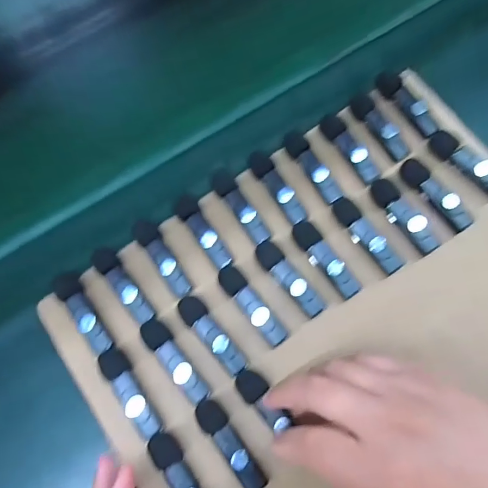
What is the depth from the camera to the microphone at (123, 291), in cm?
30.5
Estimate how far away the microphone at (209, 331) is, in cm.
29.2
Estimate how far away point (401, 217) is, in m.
0.300
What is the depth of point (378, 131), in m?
0.327
